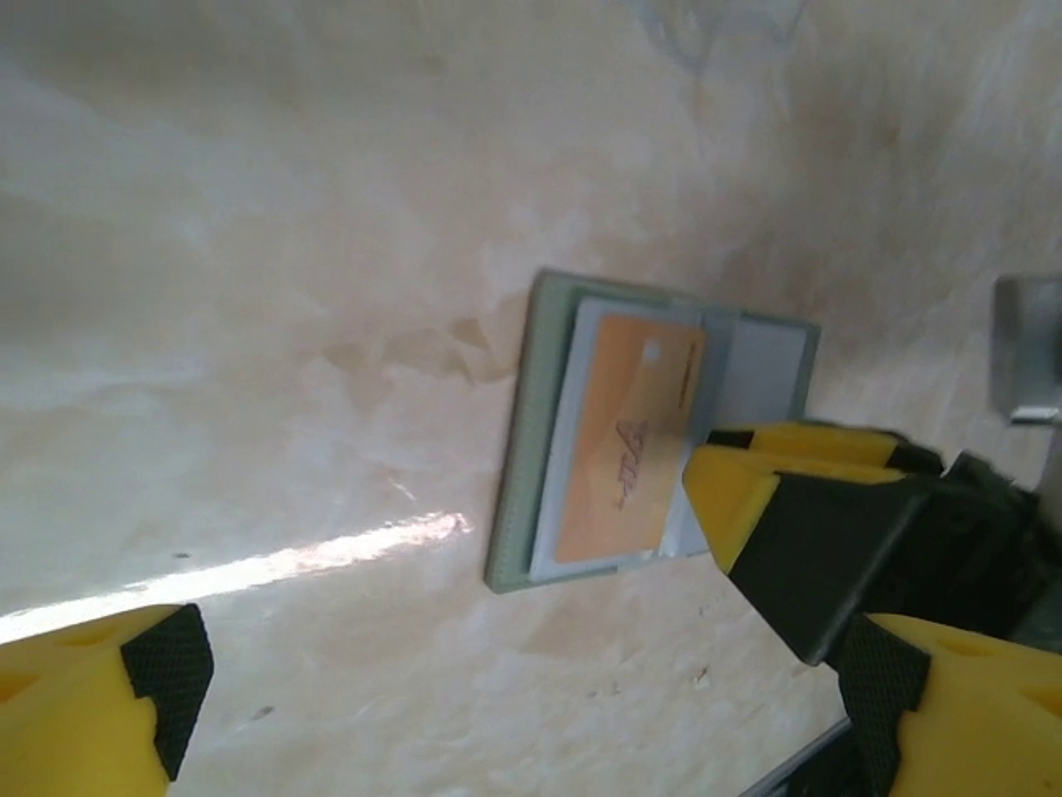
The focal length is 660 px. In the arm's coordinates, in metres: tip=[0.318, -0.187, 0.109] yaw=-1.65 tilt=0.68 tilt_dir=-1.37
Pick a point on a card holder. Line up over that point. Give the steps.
Card holder: at (528, 449)
Going straight down, the gripper lands at: (295, 454)
Gap right in the image ≈ 0.069 m
Gap up in the image ≈ -0.012 m
Image right, in the arm's axes = (cos(yaw), sin(yaw)) = (cos(-1.65), sin(-1.65)) = (-0.079, -0.997)
Image up, in the arm's axes = (-sin(yaw), cos(yaw)) = (0.997, -0.079)
Move = gap right * image right + gap up * image up = 0.069 * (-0.079, -0.997) + (-0.012) * (0.997, -0.079) = (-0.017, -0.068) m
New position = tip + move = (0.318, -0.187) + (-0.017, -0.068) = (0.301, -0.255) m
Distance to move = sqrt((-0.017)^2 + (-0.068)^2) = 0.070 m
Lined up already (within 0.02 m)? 0.070 >= 0.02, so no
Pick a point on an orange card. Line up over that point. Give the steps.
Orange card: at (623, 440)
Going straight down, the gripper lands at: (295, 454)
Gap right in the image ≈ 0.109 m
Gap up in the image ≈ -0.016 m (measured in the arm's xy plane; from this camera angle, the point appears above the landing spot)
Image right, in the arm's axes = (cos(yaw), sin(yaw)) = (cos(-1.65), sin(-1.65)) = (-0.079, -0.997)
Image up, in the arm's axes = (-sin(yaw), cos(yaw)) = (0.997, -0.079)
Move = gap right * image right + gap up * image up = 0.109 * (-0.079, -0.997) + (-0.016) * (0.997, -0.079) = (-0.025, -0.107) m
New position = tip + move = (0.318, -0.187) + (-0.025, -0.107) = (0.293, -0.294) m
Distance to move = sqrt((-0.025)^2 + (-0.107)^2) = 0.110 m
Lined up already (within 0.02 m)? 0.110 >= 0.02, so no
